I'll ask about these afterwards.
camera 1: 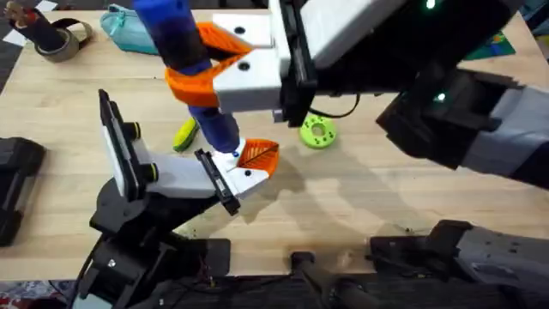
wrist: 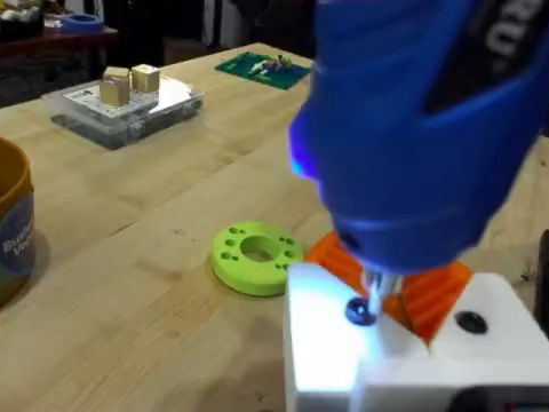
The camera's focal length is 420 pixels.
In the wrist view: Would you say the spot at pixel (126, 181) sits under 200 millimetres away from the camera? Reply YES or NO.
NO

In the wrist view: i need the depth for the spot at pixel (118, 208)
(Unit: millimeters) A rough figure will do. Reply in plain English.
Its depth is about 429 millimetres.

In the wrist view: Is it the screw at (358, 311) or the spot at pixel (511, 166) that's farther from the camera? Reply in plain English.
It's the screw at (358, 311).

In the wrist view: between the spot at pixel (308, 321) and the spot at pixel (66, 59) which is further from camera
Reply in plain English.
The spot at pixel (66, 59) is deeper.

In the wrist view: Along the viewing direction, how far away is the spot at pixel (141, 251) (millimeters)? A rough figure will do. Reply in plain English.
385 millimetres or so.

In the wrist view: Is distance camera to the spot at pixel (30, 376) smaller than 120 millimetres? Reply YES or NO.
NO

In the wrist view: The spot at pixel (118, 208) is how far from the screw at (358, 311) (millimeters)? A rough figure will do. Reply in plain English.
Around 379 millimetres, point to point.

